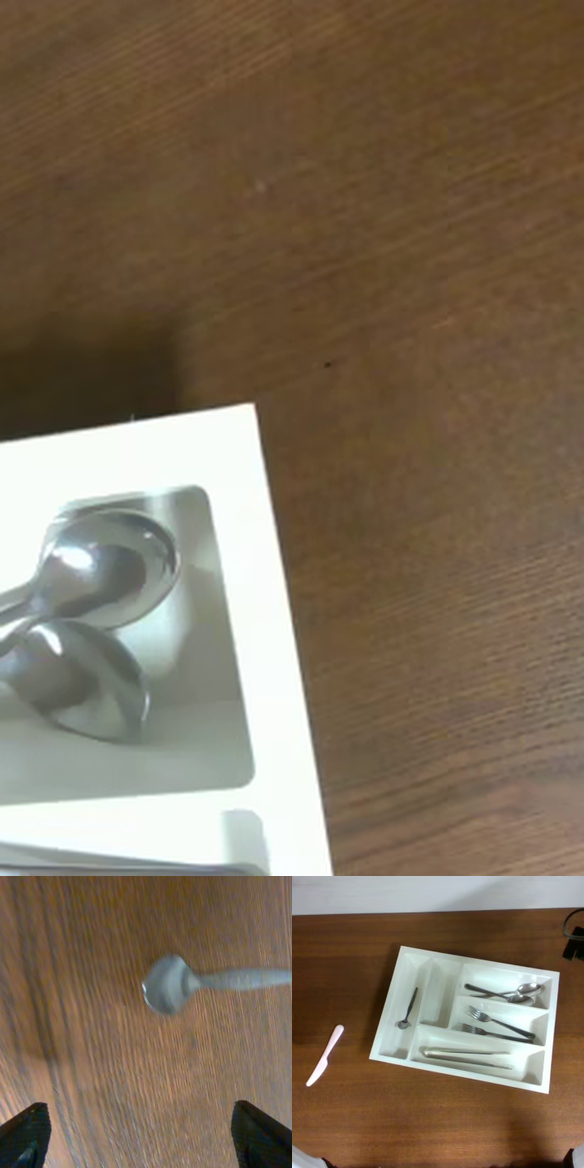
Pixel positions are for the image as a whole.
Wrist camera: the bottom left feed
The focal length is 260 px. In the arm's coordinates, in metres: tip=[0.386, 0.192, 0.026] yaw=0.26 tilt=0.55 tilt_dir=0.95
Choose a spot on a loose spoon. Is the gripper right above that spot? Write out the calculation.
Loose spoon: at (207, 981)
Where the gripper would land: (108, 1082)
Error right in the image ~ 0.057 m
Error up in the image ~ 0.050 m
Image right, in the arm's axes = (cos(yaw), sin(yaw)) = (cos(0.26), sin(0.26)) = (0.966, 0.257)
Image up, in the arm's axes = (-sin(yaw), cos(yaw)) = (-0.257, 0.966)
Move = error right * image right + error up * image up = 0.057 * (0.966, 0.257) + 0.050 * (-0.257, 0.966) = (0.042, 0.063) m
Target = tip + move = (0.386, 0.192) + (0.042, 0.063) = (0.428, 0.255) m
Length of the move = sqrt(0.042**2 + 0.063**2) = 0.076 m
Lined up (within 0.02 m)? 0.076 >= 0.02, so no
